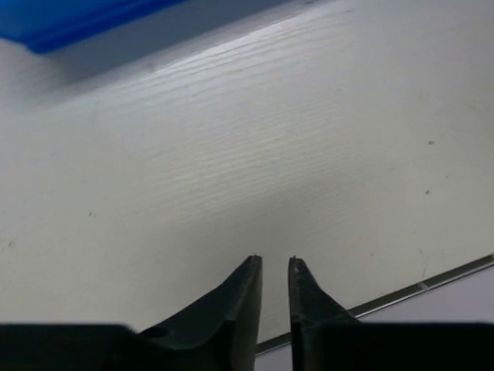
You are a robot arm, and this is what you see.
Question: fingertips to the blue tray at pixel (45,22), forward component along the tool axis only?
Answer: Looks like 0.101 metres.

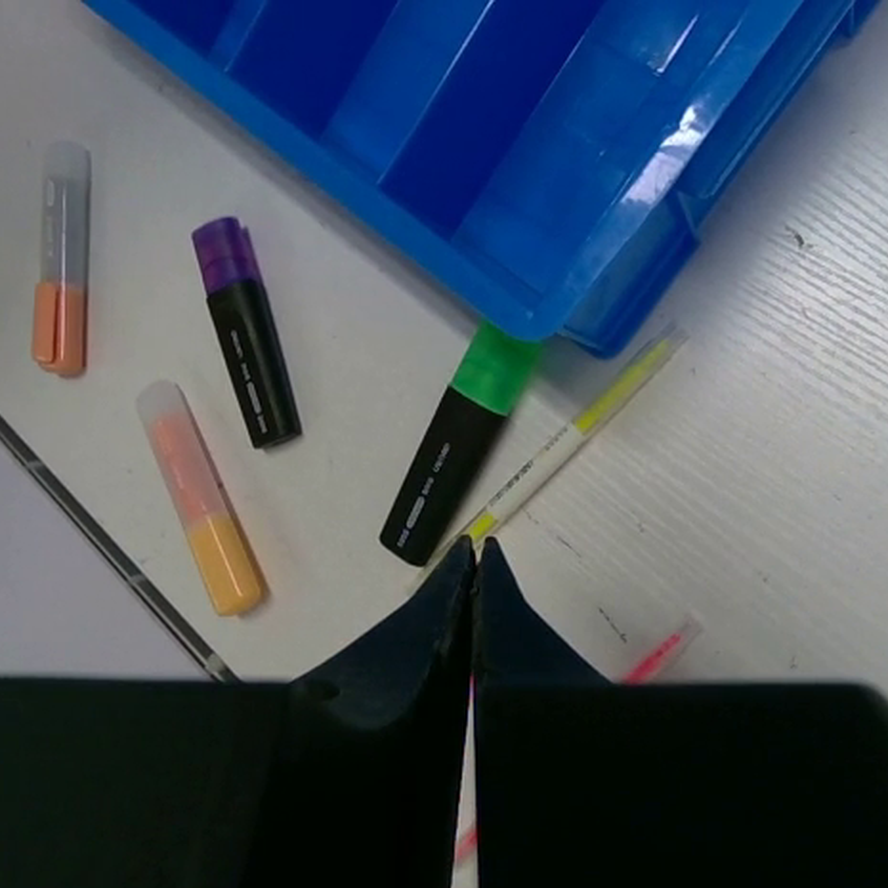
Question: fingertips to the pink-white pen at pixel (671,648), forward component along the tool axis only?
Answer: Looks like 0.042 metres.

